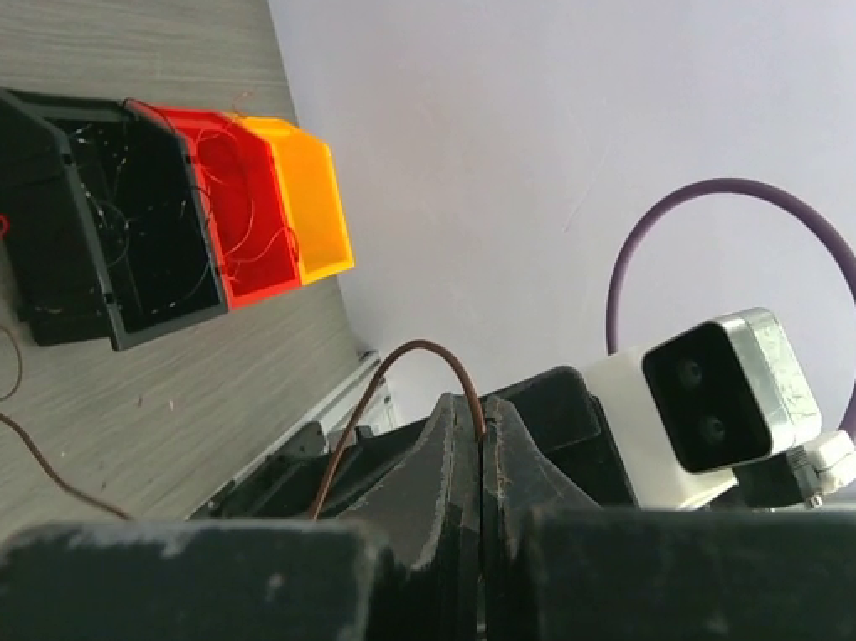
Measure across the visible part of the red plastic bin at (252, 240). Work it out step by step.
True size ~ 18.0 cm
Opposite edges: (191, 109), (282, 291)
Size in the image = sqrt((282 - 191)**2 + (291 - 109)**2) = 203 px
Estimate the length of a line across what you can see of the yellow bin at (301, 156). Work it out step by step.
True size ~ 17.9 cm
Opposite edges: (277, 119), (338, 272)
Size in the image = sqrt((338 - 277)**2 + (272 - 119)**2) = 165 px
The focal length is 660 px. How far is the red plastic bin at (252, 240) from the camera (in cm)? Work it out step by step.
Depth = focal length * true size / size in the image = 660 * 18.0 / 203 = 58.5 cm
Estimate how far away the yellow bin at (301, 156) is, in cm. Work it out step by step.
Depth = focal length * true size / size in the image = 660 * 17.9 / 165 = 71.6 cm
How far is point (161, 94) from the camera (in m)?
0.60
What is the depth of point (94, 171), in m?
0.50
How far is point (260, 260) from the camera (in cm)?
63.1
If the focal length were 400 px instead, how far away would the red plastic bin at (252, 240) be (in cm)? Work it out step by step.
Depth = focal length * true size / size in the image = 400 * 18.0 / 203 = 35.5 cm
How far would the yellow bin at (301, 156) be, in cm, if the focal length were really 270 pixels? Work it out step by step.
Depth = focal length * true size / size in the image = 270 * 17.9 / 165 = 29.3 cm
